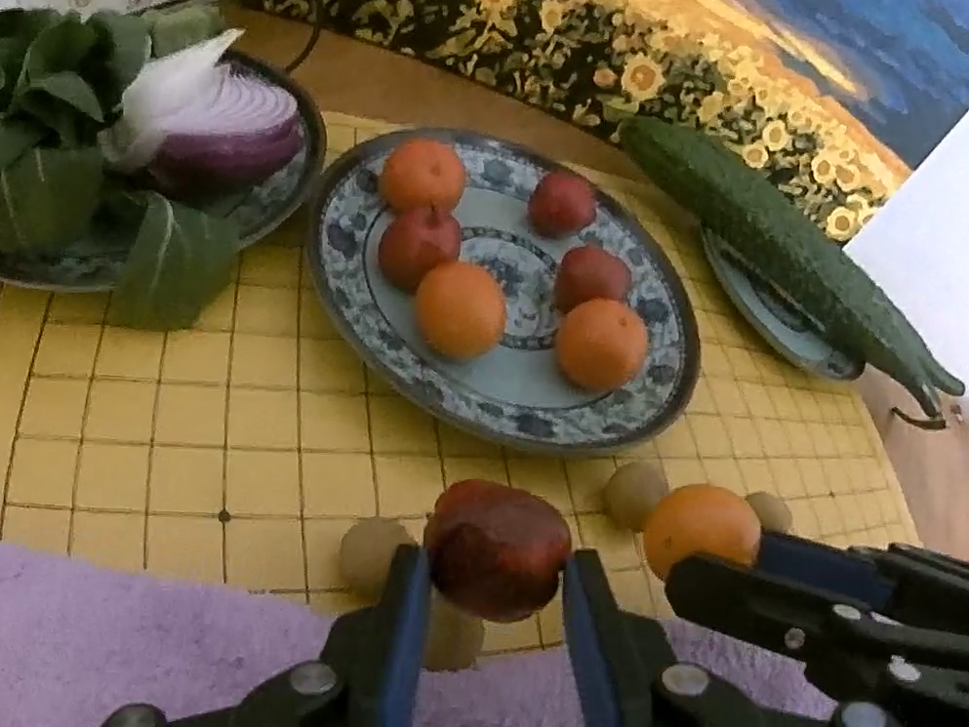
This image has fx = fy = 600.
[request] Determine the physical width of the red fruit seen at (x=420, y=240). Round it.
[reply] 3 centimetres
[request] how far the blue-patterned plate seen at (x=89, y=266) from the red fruit seen at (x=420, y=240)
A) 24 centimetres
B) 12 centimetres
[reply] B
